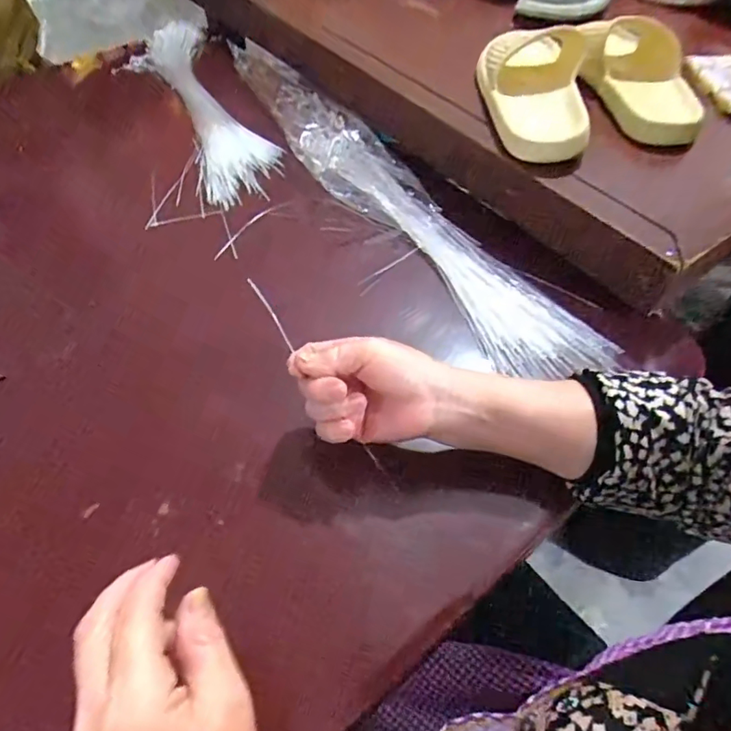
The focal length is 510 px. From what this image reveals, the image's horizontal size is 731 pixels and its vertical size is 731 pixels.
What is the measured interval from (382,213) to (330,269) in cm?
8.6

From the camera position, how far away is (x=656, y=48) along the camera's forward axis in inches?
25.79

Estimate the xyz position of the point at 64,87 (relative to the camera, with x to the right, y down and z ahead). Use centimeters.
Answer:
(-47.3, -43.6, 81.0)

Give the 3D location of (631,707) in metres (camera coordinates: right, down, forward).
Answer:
(0.118, 0.152, 0.228)

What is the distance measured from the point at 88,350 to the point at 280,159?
0.33 metres

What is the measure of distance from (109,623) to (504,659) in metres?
0.44

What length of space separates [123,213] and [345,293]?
30.7 centimetres

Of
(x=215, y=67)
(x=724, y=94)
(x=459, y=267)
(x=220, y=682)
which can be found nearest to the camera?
(x=220, y=682)

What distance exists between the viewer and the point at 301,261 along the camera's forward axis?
0.58 m

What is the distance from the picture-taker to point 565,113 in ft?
2.16

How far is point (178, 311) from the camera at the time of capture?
0.62 m

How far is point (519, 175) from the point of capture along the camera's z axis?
52.1 cm

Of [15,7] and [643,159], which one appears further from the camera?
[15,7]

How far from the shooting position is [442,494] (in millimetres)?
576

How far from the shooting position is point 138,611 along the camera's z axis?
23.2 centimetres

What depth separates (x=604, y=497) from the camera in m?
0.37

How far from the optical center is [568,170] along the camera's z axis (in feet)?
1.71

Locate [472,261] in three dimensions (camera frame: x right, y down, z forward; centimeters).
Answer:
(11.2, -10.9, 54.0)

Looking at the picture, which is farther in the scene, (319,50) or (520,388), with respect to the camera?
(319,50)

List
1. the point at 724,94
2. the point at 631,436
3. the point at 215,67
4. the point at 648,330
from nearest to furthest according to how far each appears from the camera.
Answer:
the point at 631,436 → the point at 648,330 → the point at 724,94 → the point at 215,67

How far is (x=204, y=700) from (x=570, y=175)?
20.34 inches

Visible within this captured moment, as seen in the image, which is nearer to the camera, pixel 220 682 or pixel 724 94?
pixel 220 682

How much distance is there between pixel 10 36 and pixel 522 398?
3.728 ft
